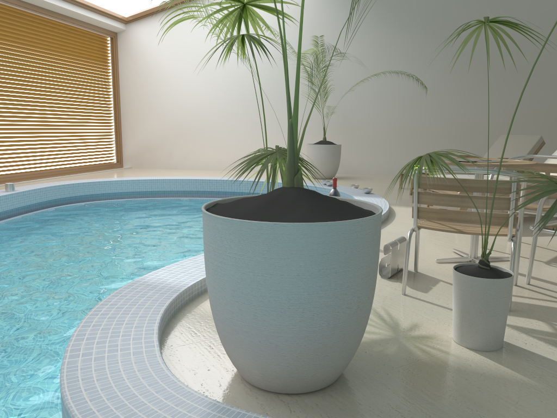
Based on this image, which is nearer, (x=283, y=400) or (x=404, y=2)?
(x=283, y=400)

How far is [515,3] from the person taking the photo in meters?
8.75

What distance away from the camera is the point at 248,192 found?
8.04m

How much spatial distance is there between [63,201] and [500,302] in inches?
271

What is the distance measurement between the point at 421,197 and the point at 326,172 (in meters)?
6.24

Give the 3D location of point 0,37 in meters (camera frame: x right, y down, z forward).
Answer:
(-4.58, -2.82, 7.95)

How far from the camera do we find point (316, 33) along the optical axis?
9694mm

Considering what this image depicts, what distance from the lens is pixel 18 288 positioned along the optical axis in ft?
11.7

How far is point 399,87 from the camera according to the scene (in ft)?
31.1

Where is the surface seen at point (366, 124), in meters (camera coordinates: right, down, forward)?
(1.77, -1.70, 9.73)

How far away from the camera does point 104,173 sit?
32.4ft

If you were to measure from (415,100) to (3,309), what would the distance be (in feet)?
26.9

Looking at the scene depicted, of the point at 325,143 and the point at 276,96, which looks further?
the point at 276,96

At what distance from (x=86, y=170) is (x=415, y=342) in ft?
30.0

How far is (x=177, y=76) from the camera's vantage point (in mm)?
10568

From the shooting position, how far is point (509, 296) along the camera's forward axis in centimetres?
203

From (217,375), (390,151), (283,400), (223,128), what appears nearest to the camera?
(283,400)

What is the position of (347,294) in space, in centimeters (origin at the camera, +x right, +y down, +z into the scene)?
(23, 28, 157)

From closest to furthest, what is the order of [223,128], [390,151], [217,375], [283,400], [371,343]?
1. [283,400]
2. [217,375]
3. [371,343]
4. [390,151]
5. [223,128]

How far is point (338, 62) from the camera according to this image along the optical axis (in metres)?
9.68

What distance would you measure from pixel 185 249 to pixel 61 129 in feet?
20.1

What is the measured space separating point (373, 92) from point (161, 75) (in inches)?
183

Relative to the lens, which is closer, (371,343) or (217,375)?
(217,375)
